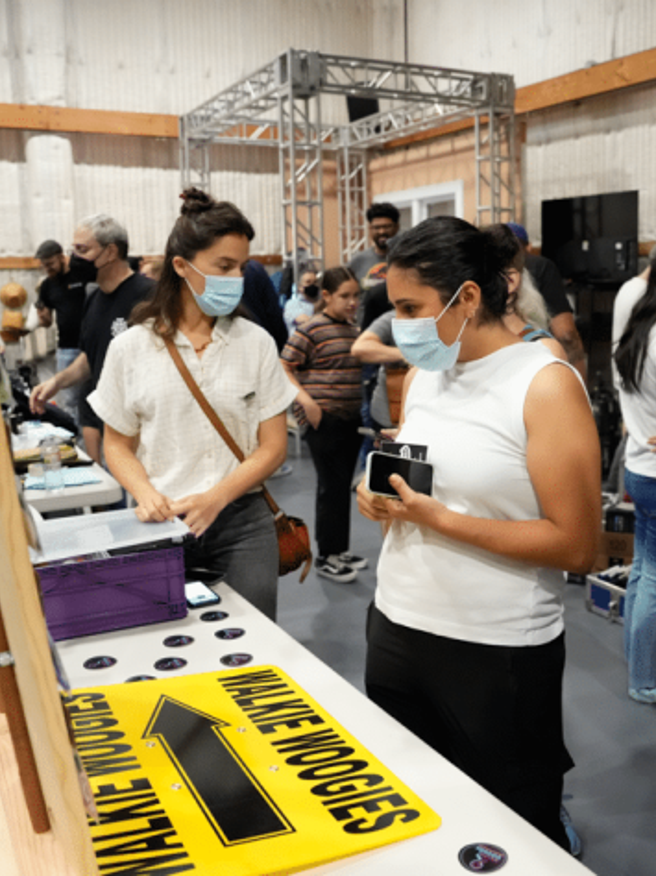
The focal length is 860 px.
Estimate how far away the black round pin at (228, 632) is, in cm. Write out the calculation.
Opposite edges: (214, 634), (244, 632)
True size ≈ 5.9 cm
Apparent size = √((244 - 214)² + (634 - 632)²) = 30 px
Distance from the camera = focal length · true size / apparent size = 860 · 5.9 / 30 = 169.1 cm
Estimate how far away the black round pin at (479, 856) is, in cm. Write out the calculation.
Opposite edges: (457, 857), (507, 857)
True size ≈ 5.9 cm
Apparent size = 507 - 457 = 50 px
Distance from the camera = focal length · true size / apparent size = 860 · 5.9 / 50 = 101.5 cm
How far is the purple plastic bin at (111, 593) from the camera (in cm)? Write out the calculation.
Opposite edges: (42, 604), (185, 578)
True size ≈ 28.7 cm
Apparent size = √((185 - 42)² + (604 - 578)²) = 145 px
Distance from the camera = focal length · true size / apparent size = 860 · 28.7 / 145 = 170.2 cm
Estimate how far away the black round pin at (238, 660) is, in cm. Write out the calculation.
Opposite edges: (220, 661), (252, 657)
True size ≈ 6.0 cm
Apparent size = √((252 - 220)² + (661 - 657)²) = 32 px
Distance from the camera = focal length · true size / apparent size = 860 · 6.0 / 32 = 161.2 cm
